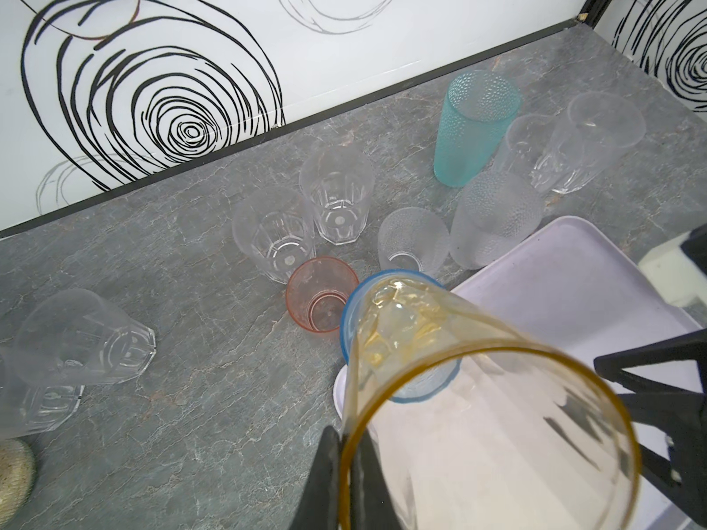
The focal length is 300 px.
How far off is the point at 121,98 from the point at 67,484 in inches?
16.92

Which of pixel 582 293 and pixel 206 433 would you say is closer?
pixel 206 433

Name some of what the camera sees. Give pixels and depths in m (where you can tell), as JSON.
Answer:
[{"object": "amber glass", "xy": [476, 414]}, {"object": "bench", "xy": [200, 367], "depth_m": 0.339}, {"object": "tall teal glass", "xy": [472, 129]}, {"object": "blue glass", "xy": [350, 312]}, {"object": "short pink glass", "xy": [321, 294]}]

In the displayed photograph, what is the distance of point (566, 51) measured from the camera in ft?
1.752

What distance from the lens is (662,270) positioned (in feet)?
0.549

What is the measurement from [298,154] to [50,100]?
30.7 centimetres

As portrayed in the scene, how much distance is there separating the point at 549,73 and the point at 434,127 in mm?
230

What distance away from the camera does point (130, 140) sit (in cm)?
43.2

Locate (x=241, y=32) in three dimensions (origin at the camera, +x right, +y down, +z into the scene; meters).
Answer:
(-0.149, -0.286, 0.392)

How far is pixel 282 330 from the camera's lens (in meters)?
0.354

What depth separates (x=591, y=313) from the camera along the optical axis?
0.352 m

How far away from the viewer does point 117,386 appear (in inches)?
13.12

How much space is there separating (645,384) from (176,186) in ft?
1.855

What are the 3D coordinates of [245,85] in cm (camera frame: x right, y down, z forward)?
(-16.3, -25.0, 44.4)

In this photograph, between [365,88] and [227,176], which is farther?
[365,88]

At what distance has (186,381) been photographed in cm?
33.3

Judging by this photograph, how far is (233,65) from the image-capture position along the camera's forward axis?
41.6cm

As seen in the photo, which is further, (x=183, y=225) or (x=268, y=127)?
(x=268, y=127)
